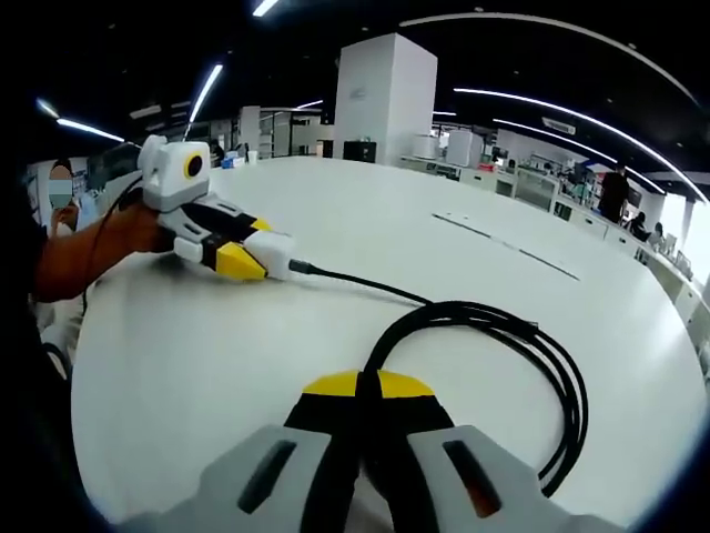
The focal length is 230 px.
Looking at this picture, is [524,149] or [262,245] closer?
[262,245]

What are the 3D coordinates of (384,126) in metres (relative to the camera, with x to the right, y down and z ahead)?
(0.221, -1.746, 2.418)

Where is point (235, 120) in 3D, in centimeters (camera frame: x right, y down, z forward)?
(-360.9, -422.4, 479.7)

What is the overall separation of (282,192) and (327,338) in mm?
474

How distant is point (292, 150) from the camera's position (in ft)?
19.181

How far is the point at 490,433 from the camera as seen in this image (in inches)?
3.83

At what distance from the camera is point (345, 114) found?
2731 mm

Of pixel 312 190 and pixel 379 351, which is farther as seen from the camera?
pixel 312 190

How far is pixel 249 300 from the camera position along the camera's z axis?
18.7 centimetres

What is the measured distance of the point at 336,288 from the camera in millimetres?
212

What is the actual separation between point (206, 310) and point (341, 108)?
3479 mm

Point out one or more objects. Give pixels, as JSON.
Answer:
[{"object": "limp black cable", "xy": [488, 322]}]

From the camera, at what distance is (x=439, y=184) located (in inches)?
30.96

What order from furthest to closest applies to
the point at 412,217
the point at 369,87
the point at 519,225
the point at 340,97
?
the point at 340,97 > the point at 369,87 > the point at 519,225 > the point at 412,217

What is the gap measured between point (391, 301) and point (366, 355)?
6.4 cm

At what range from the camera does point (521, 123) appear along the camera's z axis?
13.293 ft

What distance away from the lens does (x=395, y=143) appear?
101.29 inches

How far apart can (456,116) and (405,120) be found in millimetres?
3836
